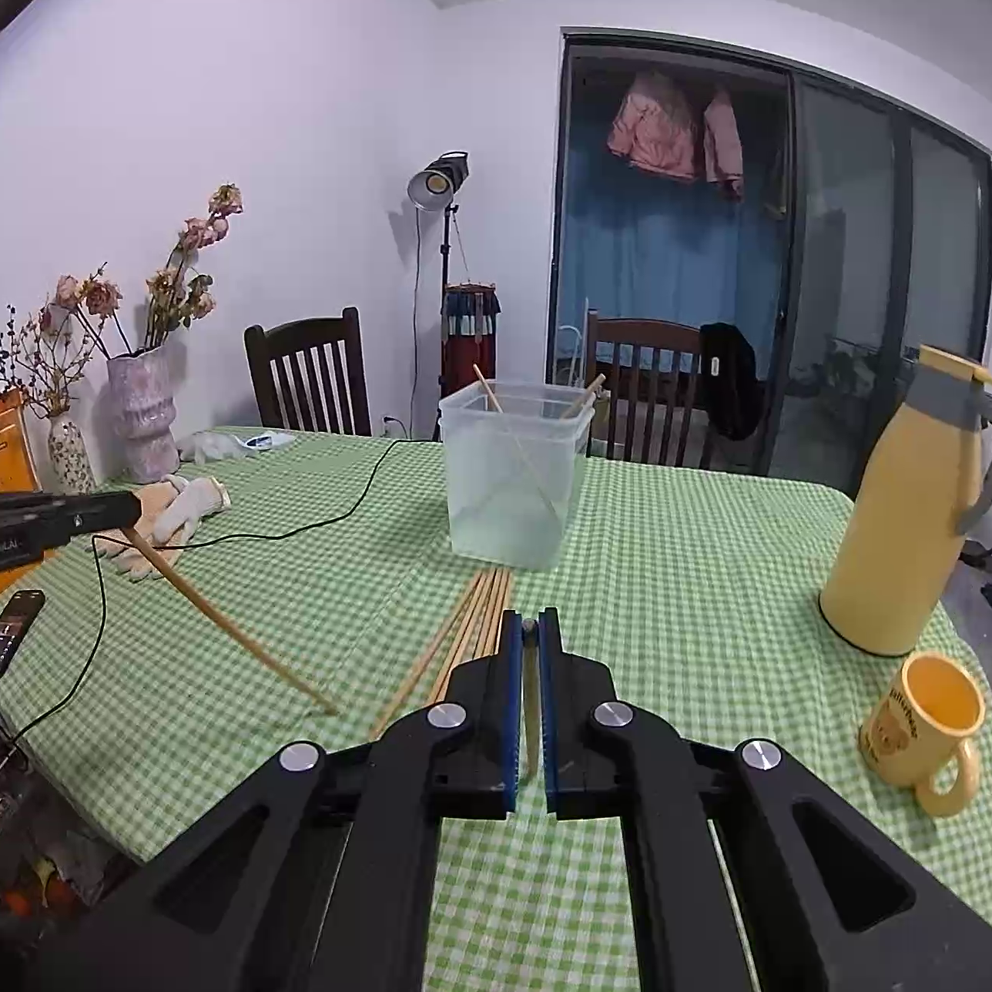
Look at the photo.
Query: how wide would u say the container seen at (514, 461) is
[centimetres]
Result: 14.1 centimetres
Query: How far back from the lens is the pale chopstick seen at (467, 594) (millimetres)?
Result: 477 millimetres
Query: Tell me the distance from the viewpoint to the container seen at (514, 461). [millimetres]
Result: 472 millimetres
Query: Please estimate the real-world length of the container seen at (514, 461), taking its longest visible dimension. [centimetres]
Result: 22.1 centimetres
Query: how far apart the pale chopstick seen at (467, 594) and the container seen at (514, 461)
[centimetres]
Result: 14.3 centimetres
